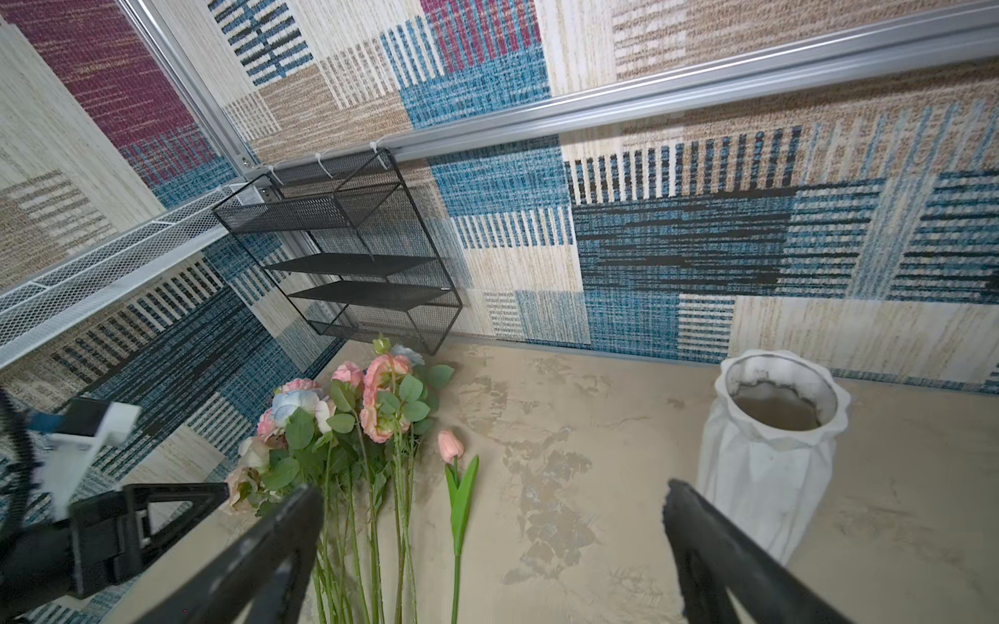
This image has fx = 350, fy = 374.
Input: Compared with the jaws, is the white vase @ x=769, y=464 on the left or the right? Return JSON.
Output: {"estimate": "right"}
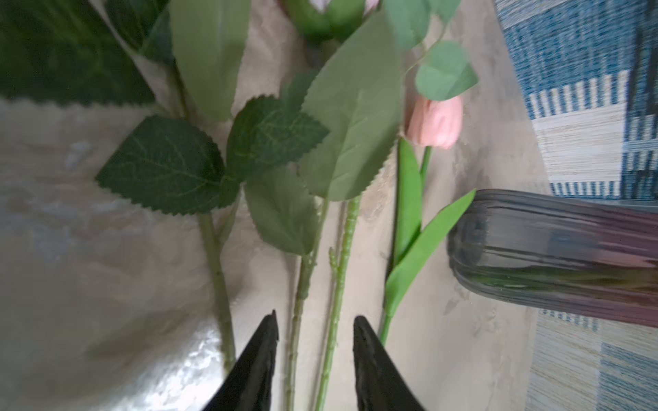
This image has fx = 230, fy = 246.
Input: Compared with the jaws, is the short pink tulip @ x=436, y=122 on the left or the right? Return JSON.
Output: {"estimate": "right"}
